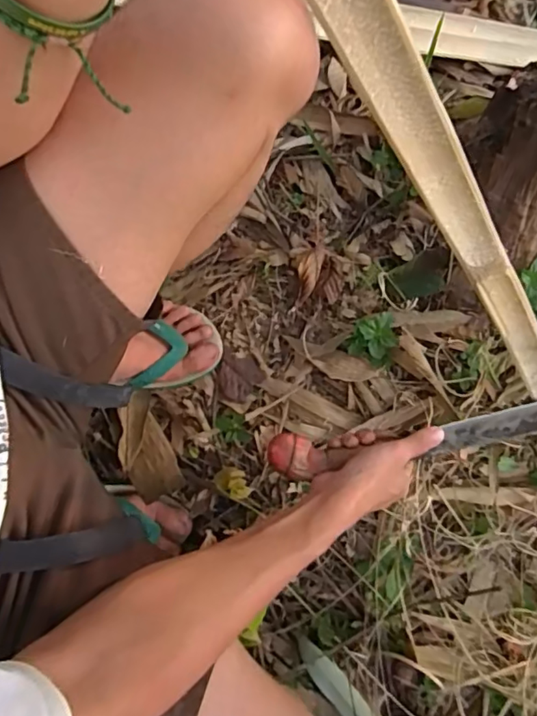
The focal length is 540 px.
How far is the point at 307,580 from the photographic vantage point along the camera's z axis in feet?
2.176

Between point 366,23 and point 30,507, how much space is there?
39.3cm

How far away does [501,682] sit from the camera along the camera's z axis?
622 mm

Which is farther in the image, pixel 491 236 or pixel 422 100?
pixel 491 236

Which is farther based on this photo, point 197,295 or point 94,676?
point 197,295

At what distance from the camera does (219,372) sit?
714 millimetres

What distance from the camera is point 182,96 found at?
0.323m

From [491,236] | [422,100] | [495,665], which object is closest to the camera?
[422,100]

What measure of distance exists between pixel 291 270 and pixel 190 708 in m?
0.484

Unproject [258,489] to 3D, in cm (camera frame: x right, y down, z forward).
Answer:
(-0.6, 16.0, 68.9)

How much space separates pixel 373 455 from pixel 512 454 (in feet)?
0.962

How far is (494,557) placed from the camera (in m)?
0.673

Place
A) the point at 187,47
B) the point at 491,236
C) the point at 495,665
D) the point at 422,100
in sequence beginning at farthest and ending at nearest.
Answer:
the point at 495,665 → the point at 491,236 → the point at 187,47 → the point at 422,100

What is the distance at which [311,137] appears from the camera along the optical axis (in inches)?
28.14

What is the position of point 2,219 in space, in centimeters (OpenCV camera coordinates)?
(-17.9, -9.7, 38.4)

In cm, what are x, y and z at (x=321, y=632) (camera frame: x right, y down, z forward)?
(6.5, 30.9, 63.9)

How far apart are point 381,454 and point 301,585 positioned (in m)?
0.249

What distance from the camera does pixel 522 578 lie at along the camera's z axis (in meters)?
0.659

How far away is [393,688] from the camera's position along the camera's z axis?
655mm

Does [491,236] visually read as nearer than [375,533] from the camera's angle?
Yes

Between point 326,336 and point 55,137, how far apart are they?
41.6cm

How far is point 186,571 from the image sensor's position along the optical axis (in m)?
0.413

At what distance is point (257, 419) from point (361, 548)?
0.657ft
